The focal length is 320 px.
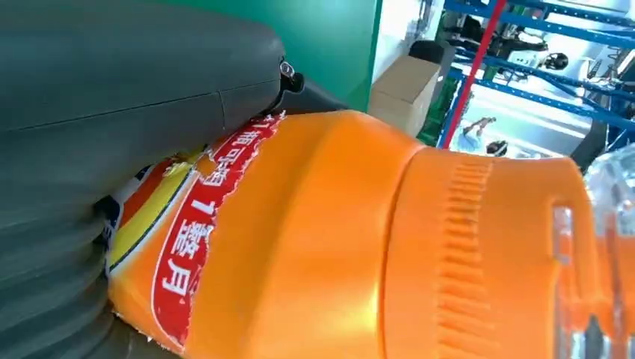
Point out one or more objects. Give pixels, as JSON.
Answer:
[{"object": "bottle", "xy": [337, 247]}]

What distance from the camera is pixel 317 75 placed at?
563 millimetres
